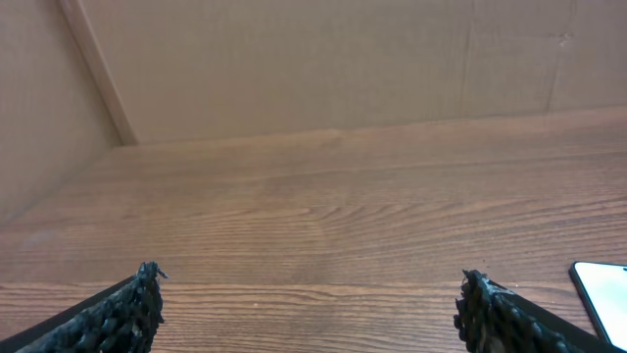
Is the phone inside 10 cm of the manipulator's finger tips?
no
